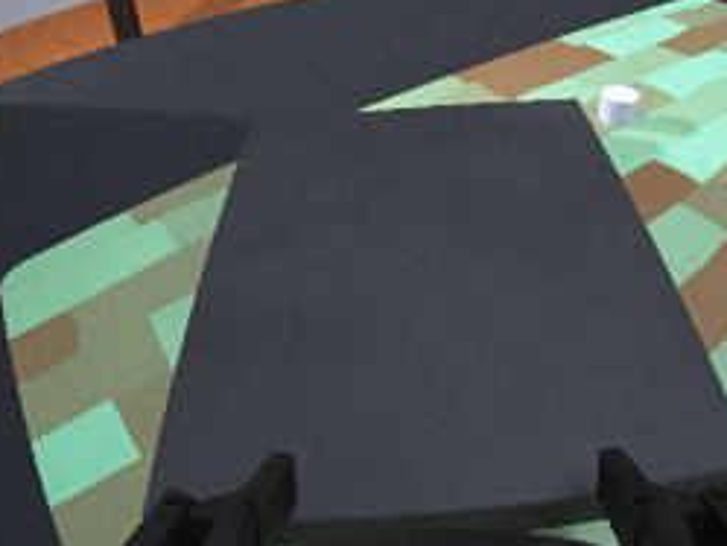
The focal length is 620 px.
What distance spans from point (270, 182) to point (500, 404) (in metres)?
0.158

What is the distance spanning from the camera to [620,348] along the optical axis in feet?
0.621

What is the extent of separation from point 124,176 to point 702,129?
1.142ft

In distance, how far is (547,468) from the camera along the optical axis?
163 millimetres

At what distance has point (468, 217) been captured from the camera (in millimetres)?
249

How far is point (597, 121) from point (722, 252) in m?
0.126

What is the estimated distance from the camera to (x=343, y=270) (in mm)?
235

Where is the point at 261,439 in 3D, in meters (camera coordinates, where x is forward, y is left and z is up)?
(0.183, 0.032, -0.051)

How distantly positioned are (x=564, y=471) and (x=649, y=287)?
0.275 feet

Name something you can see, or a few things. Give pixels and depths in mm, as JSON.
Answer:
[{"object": "box", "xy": [439, 328], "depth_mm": 207}, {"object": "cap", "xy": [620, 106], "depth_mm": 319}]

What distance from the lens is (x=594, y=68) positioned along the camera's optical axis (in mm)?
389

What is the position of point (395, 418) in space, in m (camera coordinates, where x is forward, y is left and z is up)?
(0.183, -0.009, -0.044)

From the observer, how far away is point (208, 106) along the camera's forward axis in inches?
15.92

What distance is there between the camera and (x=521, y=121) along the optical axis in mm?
302

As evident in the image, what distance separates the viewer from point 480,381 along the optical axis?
18.9cm
